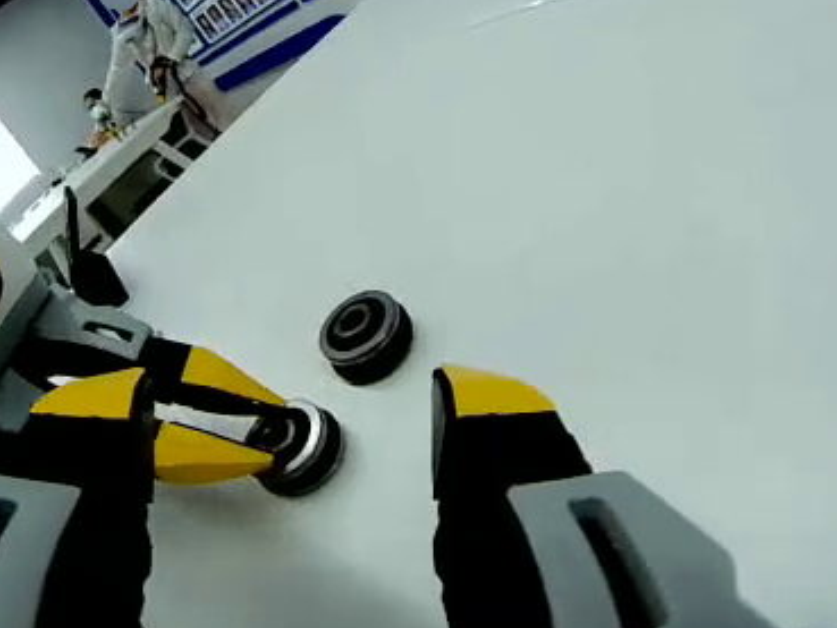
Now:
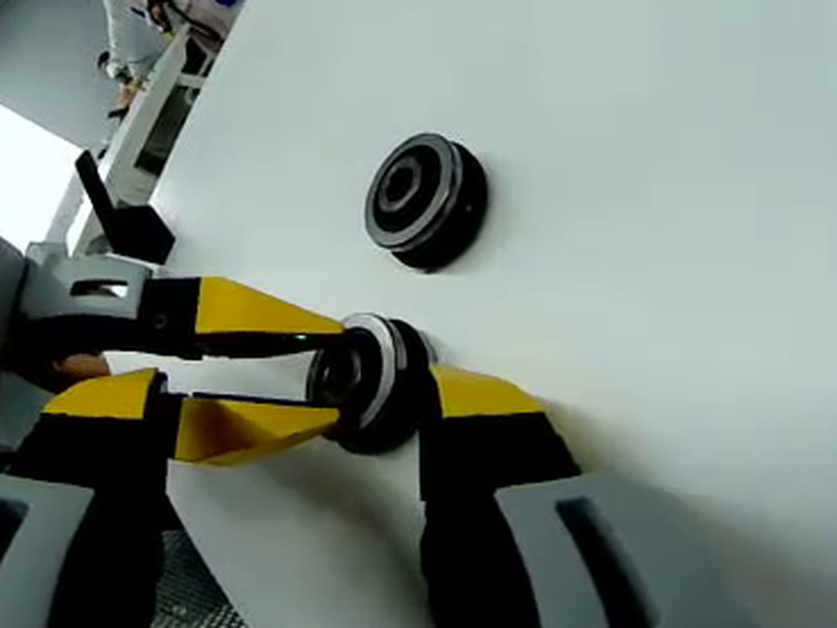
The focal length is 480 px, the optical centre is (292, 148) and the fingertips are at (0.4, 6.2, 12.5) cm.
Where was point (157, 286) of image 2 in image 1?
[156, 342]
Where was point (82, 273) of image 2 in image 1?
[95, 315]
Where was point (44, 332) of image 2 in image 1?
[52, 348]
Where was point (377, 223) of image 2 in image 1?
[328, 341]
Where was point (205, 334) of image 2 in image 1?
[186, 384]
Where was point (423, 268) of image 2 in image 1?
[351, 381]
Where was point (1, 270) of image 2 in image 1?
[32, 293]
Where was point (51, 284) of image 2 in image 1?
[67, 316]
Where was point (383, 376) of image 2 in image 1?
[307, 443]
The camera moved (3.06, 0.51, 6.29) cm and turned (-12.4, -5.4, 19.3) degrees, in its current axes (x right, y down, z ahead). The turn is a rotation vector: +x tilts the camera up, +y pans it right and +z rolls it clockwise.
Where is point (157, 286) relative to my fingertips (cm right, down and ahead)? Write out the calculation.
Match in image 1: (156, 342)
Lens distortion: noticeable, but triangulation still works here
Without the rotation = (156, 342) rotated by (12.4, 5.4, -19.3) degrees = (259, 252)
Parallax in x = 259 - 157 = 102 px
Pixels from centre = 259 - 292 = -33 px
Depth = (focal length * move right - pixels from centre * move ahead) / parallax = (480 * 3.06 - (-33) * 6.29) / 102 = (1468.8 - (-207.57)) / 102 = 1676.37 / 102 = 16.4 cm
Right of the camera: about -4.9 cm
Down from the camera: about 5.0 cm
From the fingertips = (right, down, depth) - fingertips = (-4.9, 5.0, 16.4) - (0.4, 6.2, 12.5) = (-5.3, -1.2, 3.9) cm
If I closed now, would that point be between the fingertips? no
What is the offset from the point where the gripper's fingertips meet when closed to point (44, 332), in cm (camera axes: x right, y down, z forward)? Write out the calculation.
Match in image 1: (52, 348)
Lens distortion: too large to triangulate
Depth: about 14.6 cm
Right of the camera: about -8.9 cm
Down from the camera: about 6.6 cm
From the fingertips = (right, down, depth) - fingertips = (-8.9, 6.6, 14.6) - (0.4, 6.2, 12.5) = (-9.3, 0.4, 2.1) cm
If I closed now, would that point be between the fingertips? no
